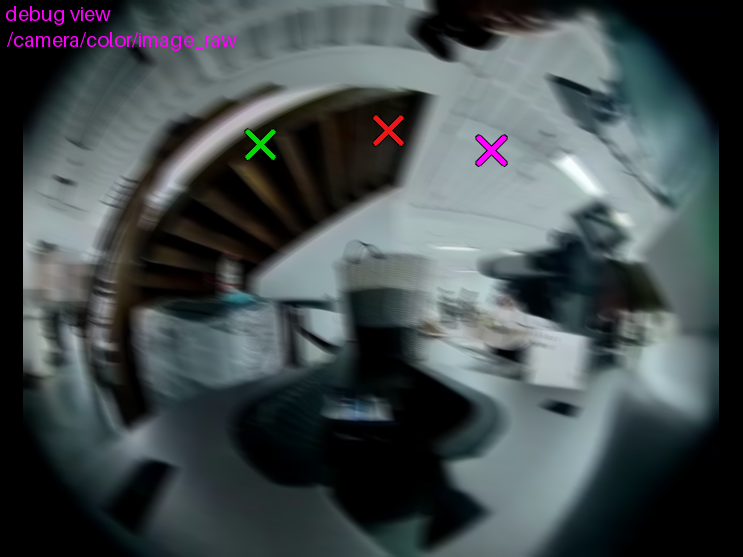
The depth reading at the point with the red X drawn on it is 42.6 in.
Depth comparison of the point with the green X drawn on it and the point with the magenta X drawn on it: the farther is the point with the magenta X drawn on it.
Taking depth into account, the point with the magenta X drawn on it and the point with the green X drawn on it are 85.9 in apart.
